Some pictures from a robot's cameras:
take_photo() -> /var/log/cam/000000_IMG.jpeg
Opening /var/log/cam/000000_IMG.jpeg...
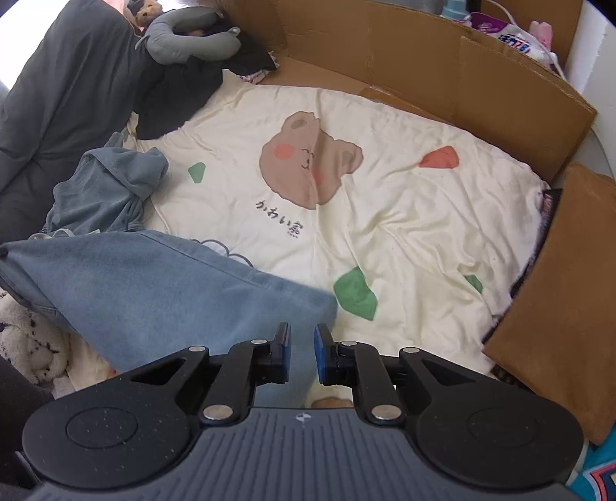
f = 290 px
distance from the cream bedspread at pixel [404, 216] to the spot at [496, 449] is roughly 40.4 cm
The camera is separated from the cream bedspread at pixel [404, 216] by 41.3 cm.
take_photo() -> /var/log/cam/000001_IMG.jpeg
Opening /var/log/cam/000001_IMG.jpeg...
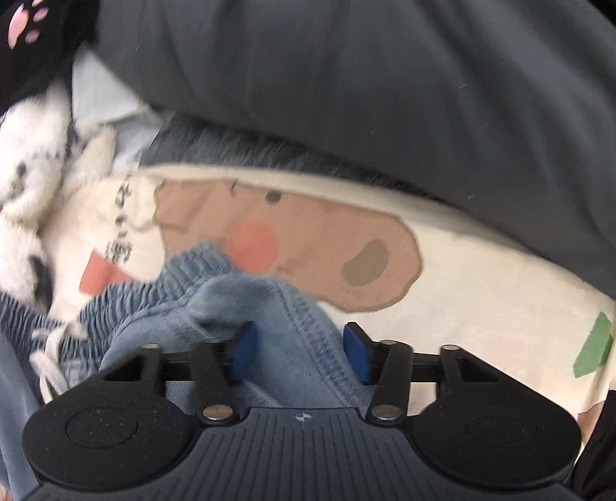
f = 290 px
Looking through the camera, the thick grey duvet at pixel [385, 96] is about 12.5 cm away.
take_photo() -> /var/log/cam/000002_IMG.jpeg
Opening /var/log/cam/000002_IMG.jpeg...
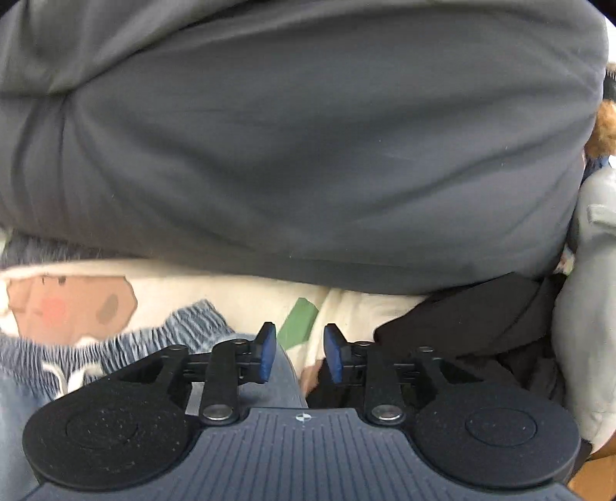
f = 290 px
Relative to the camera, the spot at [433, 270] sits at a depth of 22.4 cm.
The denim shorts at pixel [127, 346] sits 20.6 cm from the camera.
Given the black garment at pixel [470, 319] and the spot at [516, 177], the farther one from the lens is the black garment at pixel [470, 319].
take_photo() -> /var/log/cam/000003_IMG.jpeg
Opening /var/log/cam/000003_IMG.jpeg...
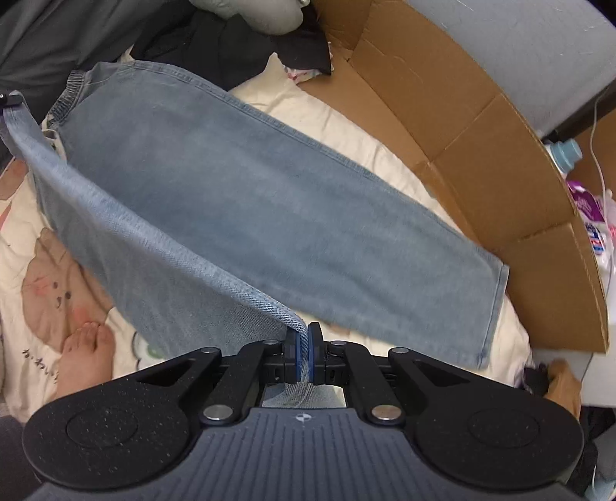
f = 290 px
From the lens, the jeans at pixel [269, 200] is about 39.4 cm away.
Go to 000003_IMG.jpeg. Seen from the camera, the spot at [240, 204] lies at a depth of 38.4 cm.
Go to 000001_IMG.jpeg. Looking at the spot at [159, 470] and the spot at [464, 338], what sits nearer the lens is the spot at [159, 470].
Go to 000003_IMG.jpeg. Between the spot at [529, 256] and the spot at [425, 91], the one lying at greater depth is the spot at [425, 91].
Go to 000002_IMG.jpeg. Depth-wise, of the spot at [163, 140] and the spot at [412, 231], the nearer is the spot at [163, 140].
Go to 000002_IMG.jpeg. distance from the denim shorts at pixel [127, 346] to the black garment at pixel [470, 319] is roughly 28.7 cm
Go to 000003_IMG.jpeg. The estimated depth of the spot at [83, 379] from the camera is 28.6 cm.
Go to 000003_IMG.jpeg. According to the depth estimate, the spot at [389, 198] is 42.8 cm from the camera.
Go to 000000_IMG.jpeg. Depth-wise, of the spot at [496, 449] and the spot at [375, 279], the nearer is the spot at [496, 449].
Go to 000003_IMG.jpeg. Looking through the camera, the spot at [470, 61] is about 30.7 cm away.
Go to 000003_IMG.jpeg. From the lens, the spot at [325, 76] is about 49.9 cm away.
